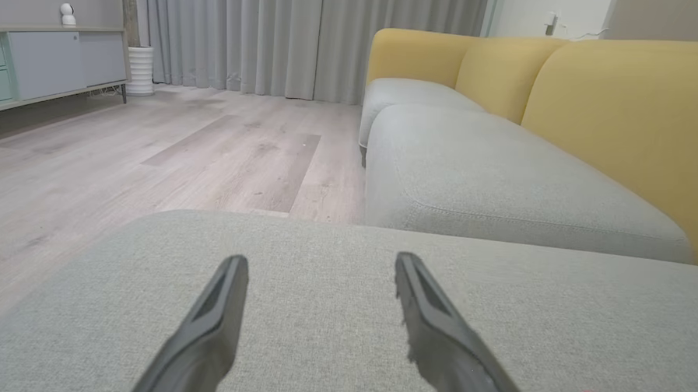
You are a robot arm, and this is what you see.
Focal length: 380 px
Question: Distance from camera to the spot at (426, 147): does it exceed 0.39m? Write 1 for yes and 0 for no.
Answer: 1

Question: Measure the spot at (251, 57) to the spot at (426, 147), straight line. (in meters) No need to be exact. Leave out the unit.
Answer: 3.2

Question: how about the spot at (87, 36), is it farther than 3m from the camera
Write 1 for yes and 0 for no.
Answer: 0

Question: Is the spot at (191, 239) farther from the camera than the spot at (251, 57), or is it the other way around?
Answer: spot at (251, 57)

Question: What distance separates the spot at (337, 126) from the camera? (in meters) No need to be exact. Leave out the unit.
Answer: 2.8

